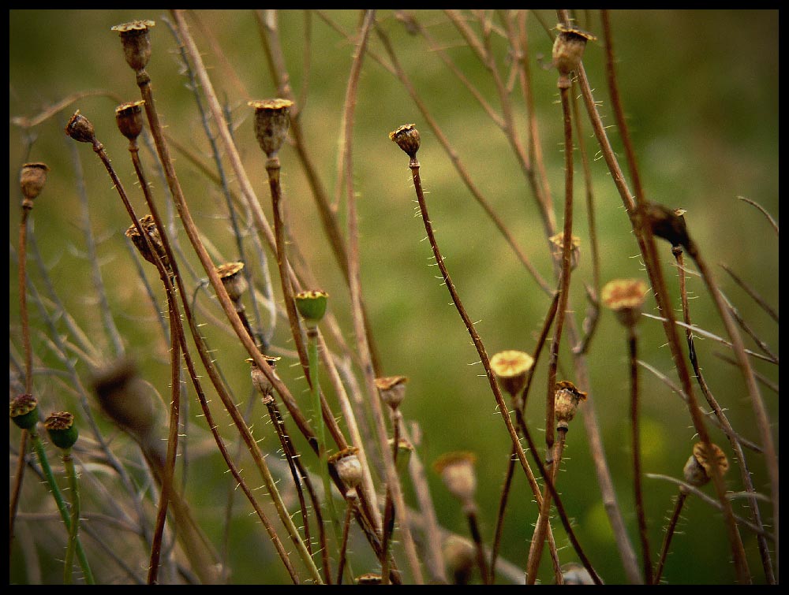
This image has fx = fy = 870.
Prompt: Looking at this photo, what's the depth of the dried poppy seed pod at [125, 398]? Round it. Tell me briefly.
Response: Approximately 18 cm.

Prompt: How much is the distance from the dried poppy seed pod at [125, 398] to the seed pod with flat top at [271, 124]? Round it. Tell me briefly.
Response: Close to 7 cm.

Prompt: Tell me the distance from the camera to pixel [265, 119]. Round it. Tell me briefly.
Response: About 21 cm.

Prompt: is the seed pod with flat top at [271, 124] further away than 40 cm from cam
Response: nope

